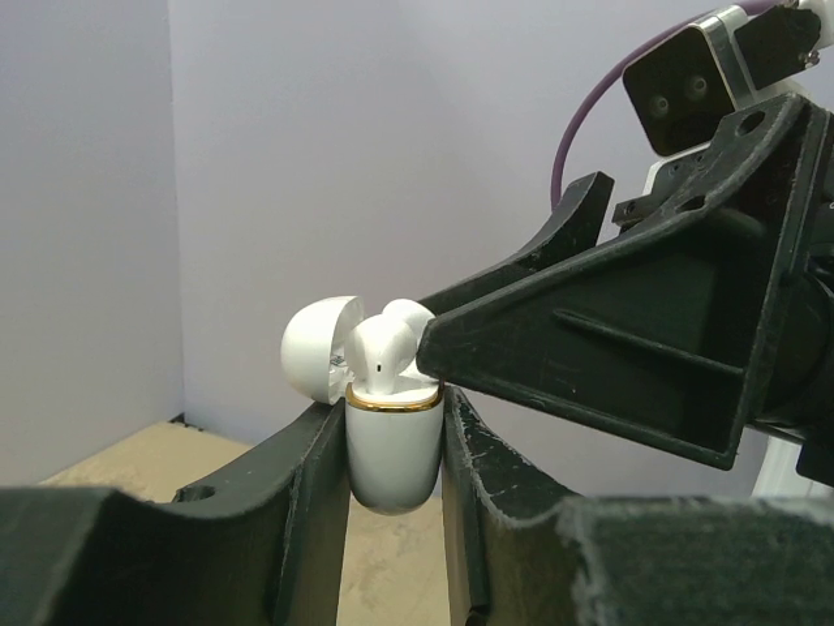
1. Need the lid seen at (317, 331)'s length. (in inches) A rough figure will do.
1in
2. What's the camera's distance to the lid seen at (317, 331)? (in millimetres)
108mm
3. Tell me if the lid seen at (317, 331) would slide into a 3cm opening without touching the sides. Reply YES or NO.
YES
